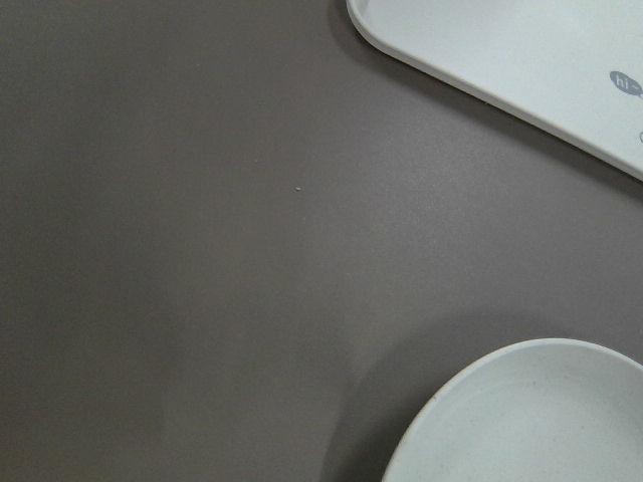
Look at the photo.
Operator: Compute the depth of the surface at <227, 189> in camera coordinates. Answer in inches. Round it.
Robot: 9
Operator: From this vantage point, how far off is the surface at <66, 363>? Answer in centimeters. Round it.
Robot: 18
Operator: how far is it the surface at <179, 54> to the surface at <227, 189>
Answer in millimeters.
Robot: 77
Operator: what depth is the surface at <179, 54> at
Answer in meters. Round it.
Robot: 0.24
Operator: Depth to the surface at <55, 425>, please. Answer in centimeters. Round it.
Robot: 18
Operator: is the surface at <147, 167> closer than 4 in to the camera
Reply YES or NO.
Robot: NO.
